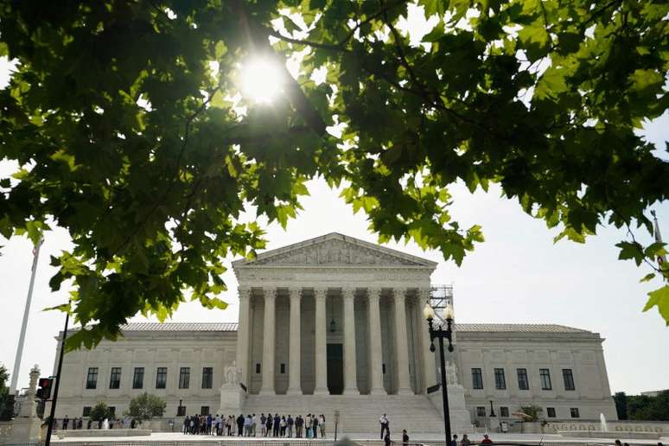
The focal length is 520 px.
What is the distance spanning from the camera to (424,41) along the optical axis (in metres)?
4.77

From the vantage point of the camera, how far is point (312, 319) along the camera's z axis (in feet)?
182

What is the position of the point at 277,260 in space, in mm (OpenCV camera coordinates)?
(-5682, 3774, 52500)

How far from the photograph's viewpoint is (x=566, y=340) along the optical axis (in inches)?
2351

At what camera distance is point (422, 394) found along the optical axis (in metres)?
49.5

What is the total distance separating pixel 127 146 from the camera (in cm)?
506

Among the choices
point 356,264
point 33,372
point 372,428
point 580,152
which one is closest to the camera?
point 580,152

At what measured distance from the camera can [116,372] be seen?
56.5m

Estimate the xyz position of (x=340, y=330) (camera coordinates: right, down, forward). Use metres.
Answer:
(0.59, 11.30, 54.94)

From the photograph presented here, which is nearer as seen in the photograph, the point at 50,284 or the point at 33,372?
the point at 50,284

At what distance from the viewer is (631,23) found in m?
5.52

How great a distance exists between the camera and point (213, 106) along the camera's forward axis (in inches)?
224

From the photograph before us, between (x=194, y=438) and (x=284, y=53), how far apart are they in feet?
104

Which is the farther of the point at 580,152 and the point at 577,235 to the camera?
the point at 577,235

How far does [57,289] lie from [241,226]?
11.0 ft

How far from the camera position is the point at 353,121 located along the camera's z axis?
4.54m

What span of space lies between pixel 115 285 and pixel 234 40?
3.05 metres

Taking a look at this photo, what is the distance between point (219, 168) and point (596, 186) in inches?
137

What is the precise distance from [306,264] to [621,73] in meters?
47.8

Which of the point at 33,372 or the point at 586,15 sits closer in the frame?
the point at 586,15

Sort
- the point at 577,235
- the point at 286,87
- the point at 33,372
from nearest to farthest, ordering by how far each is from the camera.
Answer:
the point at 286,87, the point at 577,235, the point at 33,372

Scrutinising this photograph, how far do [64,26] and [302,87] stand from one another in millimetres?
2478

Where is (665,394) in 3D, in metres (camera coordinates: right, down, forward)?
(47.16, 24.48, 74.62)
